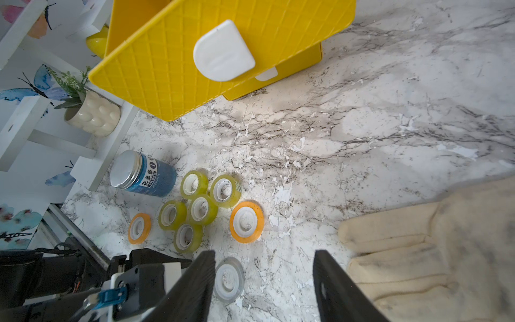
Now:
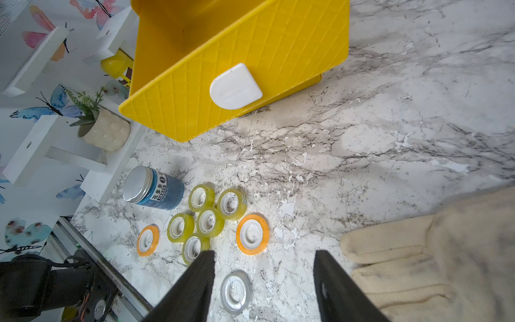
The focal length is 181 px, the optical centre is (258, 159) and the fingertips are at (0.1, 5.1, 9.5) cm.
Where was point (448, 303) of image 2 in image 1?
[450, 294]
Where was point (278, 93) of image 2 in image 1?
[274, 64]
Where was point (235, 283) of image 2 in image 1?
[228, 272]
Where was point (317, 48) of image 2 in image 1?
[320, 5]
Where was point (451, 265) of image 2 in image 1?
[455, 254]
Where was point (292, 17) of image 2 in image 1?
out of view
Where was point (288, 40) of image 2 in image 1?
out of view
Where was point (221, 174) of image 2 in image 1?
[215, 159]
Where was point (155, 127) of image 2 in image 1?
[135, 102]
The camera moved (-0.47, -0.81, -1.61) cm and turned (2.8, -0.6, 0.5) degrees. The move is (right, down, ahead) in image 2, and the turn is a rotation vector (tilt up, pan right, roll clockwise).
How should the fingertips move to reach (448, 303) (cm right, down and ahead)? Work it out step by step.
Same point in image 1: (450, 294)
Lens distortion: small
Without the rotation = (450, 294) rotated by (-2.8, 0.6, -0.5) degrees = (463, 308)
Parallax in x = 463 - 448 = 15 px
Pixels from centre = 463 - 258 = 205 px
Depth = (focal length * move right - pixels from centre * move ahead) / parallax = (181 * (-0.47) - 205 * (-1.61)) / 15 = (-85.07 - (-330.05)) / 15 = 244.98 / 15 = 16.3 cm
Right of the camera: about 17.2 cm
Down from the camera: about 12.2 cm
From the fingertips = (right, down, depth) - fingertips = (17.2, 12.2, 16.3) - (0.1, 5.1, 9.5) = (17.1, 7.1, 6.8) cm
Would the fingertips close on that exact spot? no
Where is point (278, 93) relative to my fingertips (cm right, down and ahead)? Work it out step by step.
Same point in image 1: (274, 64)
Lens distortion: small, but non-square pixels can throw off triangulation
Depth by eye: about 16.4 cm
Right of the camera: about 1.8 cm
Down from the camera: about -5.6 cm
From the fingertips = (right, down, depth) - fingertips = (1.8, -5.6, 16.4) - (0.1, 5.1, 9.5) = (1.7, -10.7, 6.9) cm
Would the fingertips close on that exact spot? no
